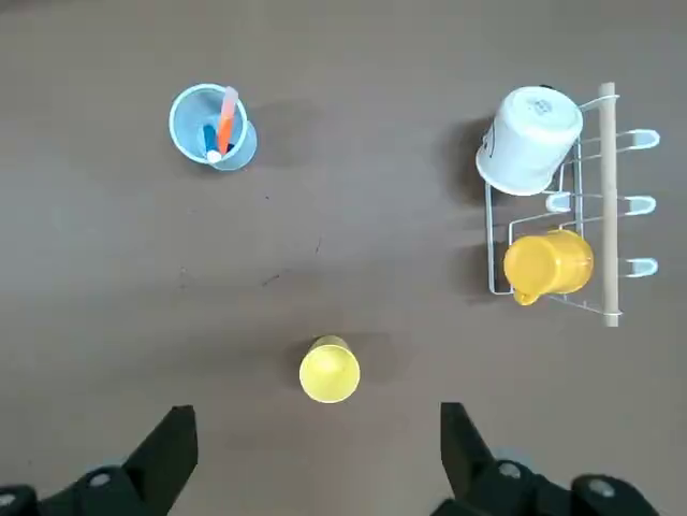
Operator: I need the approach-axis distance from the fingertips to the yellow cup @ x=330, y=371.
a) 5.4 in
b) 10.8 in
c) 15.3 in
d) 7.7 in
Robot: c)
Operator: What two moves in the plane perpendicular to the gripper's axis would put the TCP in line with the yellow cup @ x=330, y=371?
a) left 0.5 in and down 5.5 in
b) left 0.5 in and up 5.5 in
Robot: a)
